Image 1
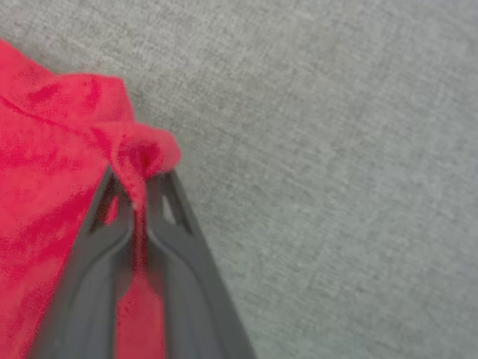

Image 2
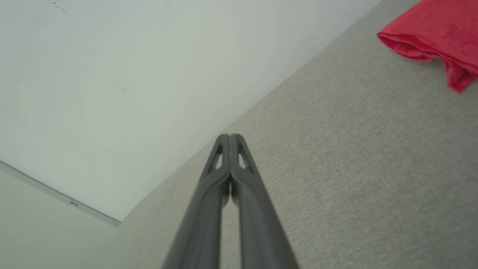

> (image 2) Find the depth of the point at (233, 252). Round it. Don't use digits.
Twenty-five centimetres
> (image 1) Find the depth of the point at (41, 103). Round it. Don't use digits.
Eleven centimetres
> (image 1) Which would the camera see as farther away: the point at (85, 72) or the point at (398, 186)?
The point at (398, 186)
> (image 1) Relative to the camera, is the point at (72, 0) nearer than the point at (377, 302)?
Yes
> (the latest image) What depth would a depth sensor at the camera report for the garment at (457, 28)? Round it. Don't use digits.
Eighteen centimetres
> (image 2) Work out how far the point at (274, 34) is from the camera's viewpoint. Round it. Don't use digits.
Fifty-seven centimetres
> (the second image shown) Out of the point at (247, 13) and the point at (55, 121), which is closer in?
The point at (247, 13)
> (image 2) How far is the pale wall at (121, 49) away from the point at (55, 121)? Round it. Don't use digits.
Forty-two centimetres
